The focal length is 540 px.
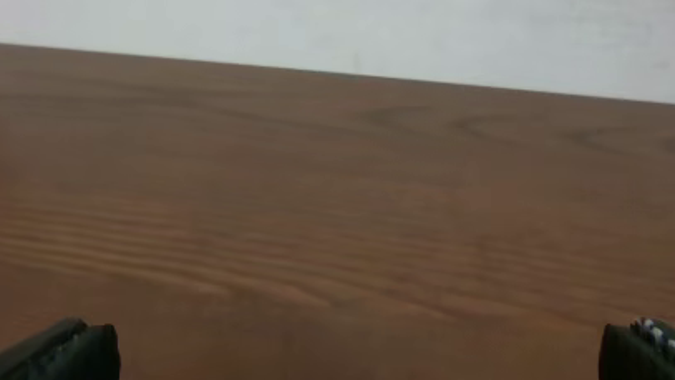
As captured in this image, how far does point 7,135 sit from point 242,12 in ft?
0.864

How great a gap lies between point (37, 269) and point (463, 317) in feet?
0.873

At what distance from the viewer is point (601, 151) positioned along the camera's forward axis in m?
0.493

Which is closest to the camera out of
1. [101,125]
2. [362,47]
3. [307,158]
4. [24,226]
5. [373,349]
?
[373,349]

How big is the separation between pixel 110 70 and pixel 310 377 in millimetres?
458

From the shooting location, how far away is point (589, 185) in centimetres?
44.5

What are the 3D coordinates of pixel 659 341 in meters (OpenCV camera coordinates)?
(0.052, 0.024, 0.085)

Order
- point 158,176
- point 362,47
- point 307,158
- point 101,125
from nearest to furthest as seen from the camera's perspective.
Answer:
point 158,176, point 307,158, point 101,125, point 362,47

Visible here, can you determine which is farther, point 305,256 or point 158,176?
point 158,176

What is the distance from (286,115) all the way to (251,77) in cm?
9.8

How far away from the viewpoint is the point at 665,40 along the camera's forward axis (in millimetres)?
547

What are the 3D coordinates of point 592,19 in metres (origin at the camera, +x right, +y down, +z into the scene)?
(0.270, -0.180, 0.546)

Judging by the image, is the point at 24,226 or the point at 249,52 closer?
the point at 24,226

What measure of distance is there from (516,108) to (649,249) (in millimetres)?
225

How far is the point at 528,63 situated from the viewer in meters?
0.583

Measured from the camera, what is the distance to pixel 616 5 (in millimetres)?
535

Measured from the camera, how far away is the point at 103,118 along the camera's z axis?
51.3 centimetres

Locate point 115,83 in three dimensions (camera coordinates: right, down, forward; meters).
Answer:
(-0.235, -0.113, 0.576)

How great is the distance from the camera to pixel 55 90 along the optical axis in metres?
0.560

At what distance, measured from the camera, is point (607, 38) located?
1.819 feet

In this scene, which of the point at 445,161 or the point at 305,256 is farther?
the point at 445,161

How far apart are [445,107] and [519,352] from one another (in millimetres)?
310

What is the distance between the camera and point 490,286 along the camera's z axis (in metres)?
0.347
